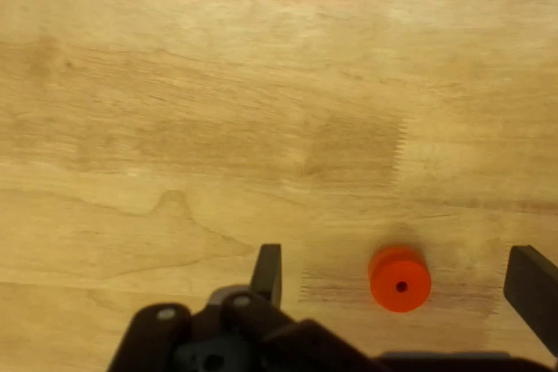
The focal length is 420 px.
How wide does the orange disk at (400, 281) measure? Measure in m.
I'd say 0.036 m.
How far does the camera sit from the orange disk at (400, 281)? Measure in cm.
About 25.9 cm from the camera.
